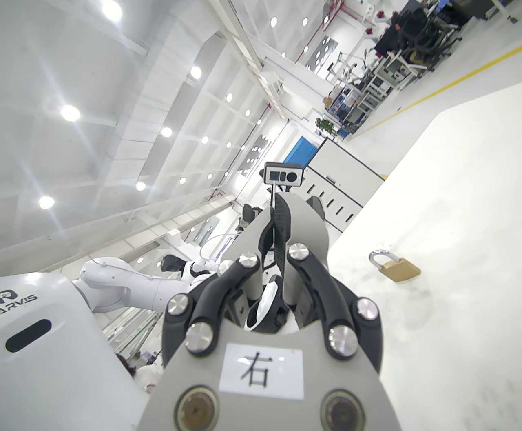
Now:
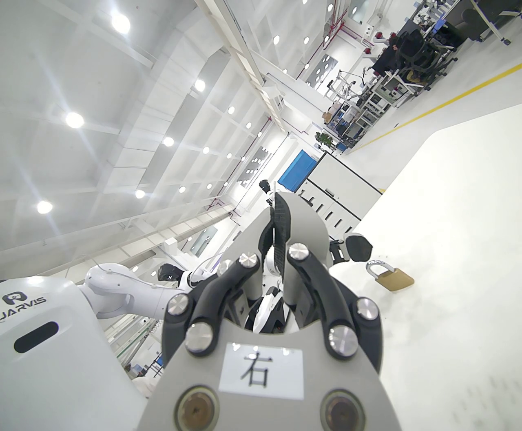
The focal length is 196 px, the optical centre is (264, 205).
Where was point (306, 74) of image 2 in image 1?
[305, 57]
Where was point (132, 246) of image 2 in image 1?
[135, 238]
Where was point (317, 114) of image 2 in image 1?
[317, 100]
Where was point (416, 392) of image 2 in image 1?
[422, 391]
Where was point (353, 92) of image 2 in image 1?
[354, 74]
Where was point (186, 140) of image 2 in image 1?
[184, 130]
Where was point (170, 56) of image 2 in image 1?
[164, 43]
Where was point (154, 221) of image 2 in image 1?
[156, 212]
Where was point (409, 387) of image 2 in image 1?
[415, 386]
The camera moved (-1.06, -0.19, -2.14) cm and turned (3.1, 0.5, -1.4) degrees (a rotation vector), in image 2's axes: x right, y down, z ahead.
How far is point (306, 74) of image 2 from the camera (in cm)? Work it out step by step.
In image 1: (305, 57)
Lens distortion: small
Without the rotation = (305, 57) rotated by (-3.1, -0.5, 1.4) degrees = (305, 74)
Disparity in x = 305 - 306 = -1 px, too small to triangulate
Depth by eye ≈ 547.7 cm
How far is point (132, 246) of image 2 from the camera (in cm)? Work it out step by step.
In image 1: (135, 238)
Lens distortion: too large to triangulate
Depth by eye ≈ 447.6 cm
